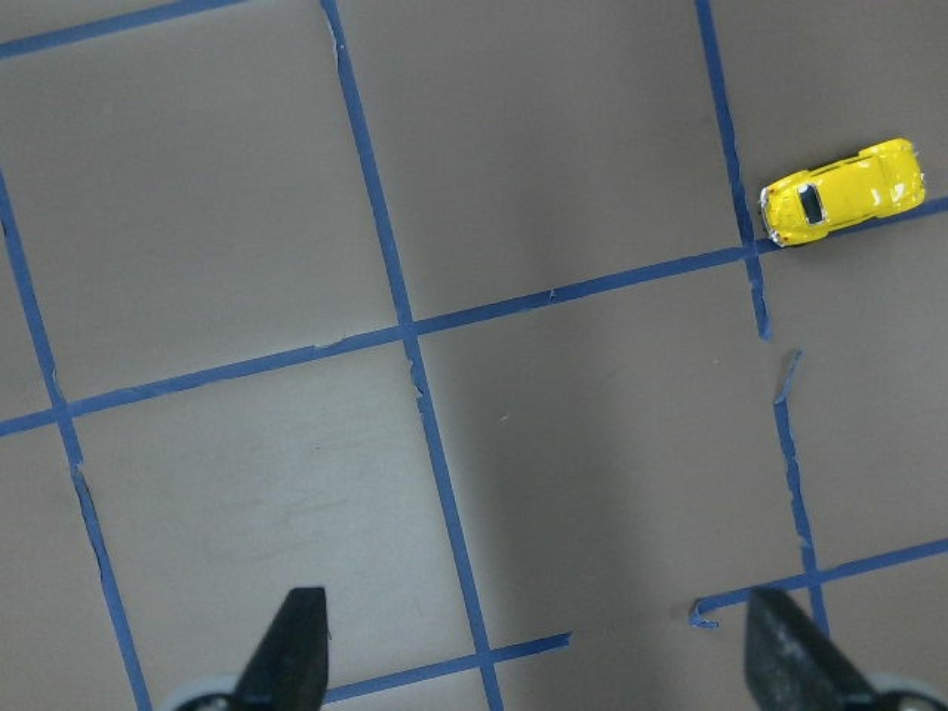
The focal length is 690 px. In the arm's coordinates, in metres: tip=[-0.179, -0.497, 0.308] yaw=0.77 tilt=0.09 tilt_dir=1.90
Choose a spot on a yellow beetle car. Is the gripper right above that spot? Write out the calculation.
Yellow beetle car: at (877, 184)
Where the gripper would land: (482, 426)
Error right in the picture ≈ 0.254 m
Error up in the picture ≈ 0.155 m
Picture right, in the arm's axes = (cos(yaw), sin(yaw)) = (cos(0.77), sin(0.77)) = (0.718, 0.696)
Picture up, in the arm's axes = (-sin(yaw), cos(yaw)) = (-0.696, 0.718)
Move = error right · picture right + error up · picture up = 0.254 · (0.718, 0.696) + 0.155 · (-0.696, 0.718) = (0.074, 0.288) m
Goal = tip + move = (-0.179, -0.497) + (0.074, 0.288) = (-0.105, -0.209) m
Length of the move = √(0.074² + 0.288²) = 0.297 m
Lined up (within 0.02 m)? 0.297 ≥ 0.02, so no
